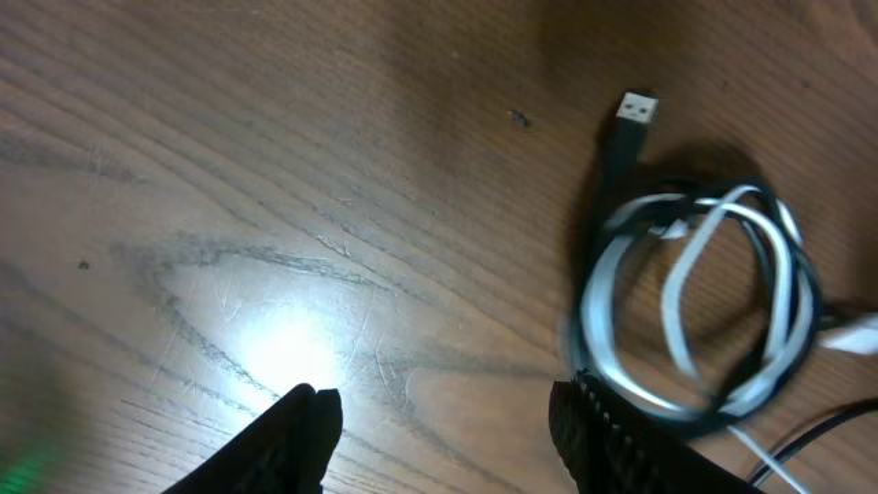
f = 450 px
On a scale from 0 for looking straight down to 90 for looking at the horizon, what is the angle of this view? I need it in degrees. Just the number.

17

